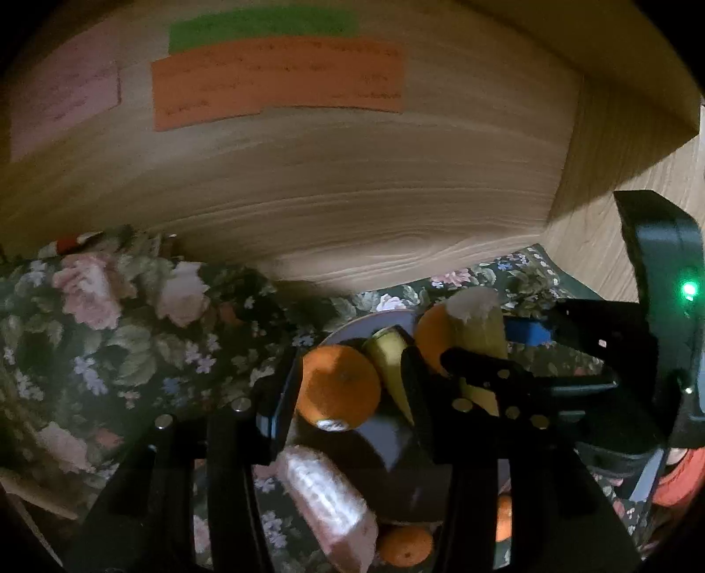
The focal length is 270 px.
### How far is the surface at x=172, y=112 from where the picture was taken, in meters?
Around 0.135 meters.

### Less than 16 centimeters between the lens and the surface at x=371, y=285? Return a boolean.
False

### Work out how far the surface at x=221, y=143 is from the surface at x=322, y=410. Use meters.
Around 0.200 meters.

